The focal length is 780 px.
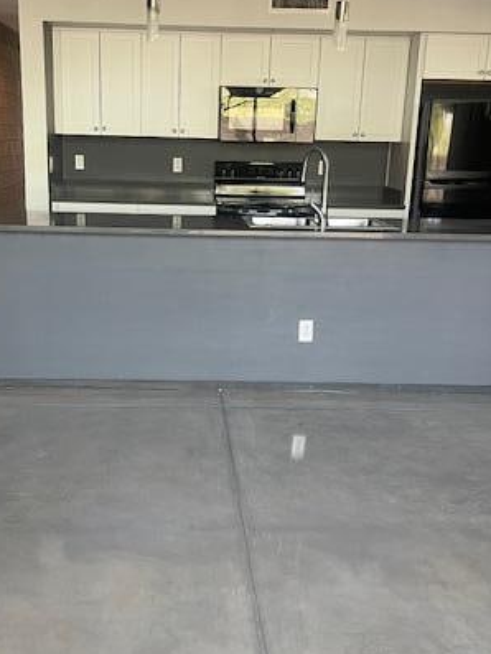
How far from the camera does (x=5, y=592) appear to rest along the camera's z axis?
2400 mm

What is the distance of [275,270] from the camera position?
436 centimetres

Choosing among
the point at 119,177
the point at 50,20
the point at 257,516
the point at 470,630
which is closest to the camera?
the point at 470,630

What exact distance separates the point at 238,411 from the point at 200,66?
3186mm

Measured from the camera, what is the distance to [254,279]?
14.3ft

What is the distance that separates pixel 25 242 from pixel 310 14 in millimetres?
2917

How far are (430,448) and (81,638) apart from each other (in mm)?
2049

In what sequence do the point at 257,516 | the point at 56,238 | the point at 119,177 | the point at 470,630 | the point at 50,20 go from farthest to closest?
the point at 119,177, the point at 50,20, the point at 56,238, the point at 257,516, the point at 470,630

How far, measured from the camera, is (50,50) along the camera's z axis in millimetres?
5923

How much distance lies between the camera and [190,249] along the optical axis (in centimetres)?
429

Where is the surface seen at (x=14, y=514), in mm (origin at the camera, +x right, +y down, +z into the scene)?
(-879, 713, 2893)

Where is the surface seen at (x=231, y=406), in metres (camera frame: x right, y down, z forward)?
(-0.08, 0.42, 4.17)

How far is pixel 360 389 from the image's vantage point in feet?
14.9

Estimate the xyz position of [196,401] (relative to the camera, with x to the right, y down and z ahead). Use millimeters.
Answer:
(-265, 402, 4214)

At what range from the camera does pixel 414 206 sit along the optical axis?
6.32 meters

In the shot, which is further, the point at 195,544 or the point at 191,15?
the point at 191,15

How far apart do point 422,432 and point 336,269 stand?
3.36ft

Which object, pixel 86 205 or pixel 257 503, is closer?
pixel 257 503

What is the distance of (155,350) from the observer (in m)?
4.41

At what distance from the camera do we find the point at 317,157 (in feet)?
21.9

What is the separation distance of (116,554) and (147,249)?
2.02 m

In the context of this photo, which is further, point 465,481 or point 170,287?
point 170,287

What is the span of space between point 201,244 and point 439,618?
245 centimetres
